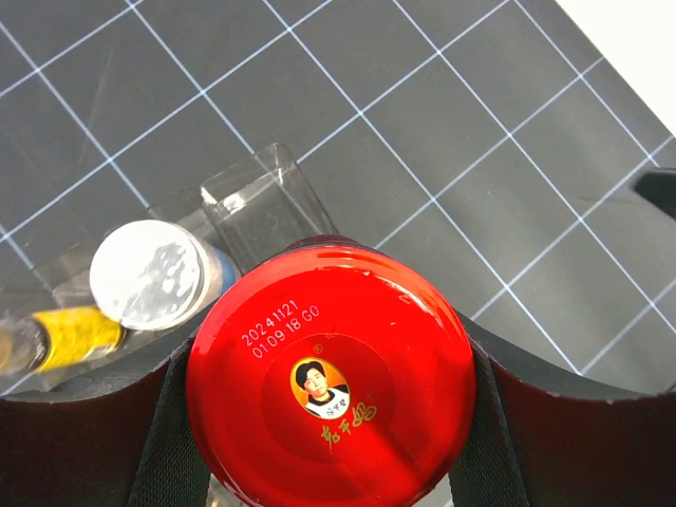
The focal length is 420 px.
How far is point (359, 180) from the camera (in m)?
0.39
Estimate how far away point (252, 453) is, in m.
0.09
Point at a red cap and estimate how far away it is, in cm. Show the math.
Location: (332, 367)
Endpoints: (187, 376), (473, 376)
Size in the image = 473 − 187 = 286 px
Actual size ≈ 6.2 cm
Distance = focal length × actual size ÷ size in the image = 420 × 6.2 ÷ 286 = 9.1 cm
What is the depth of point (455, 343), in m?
0.09
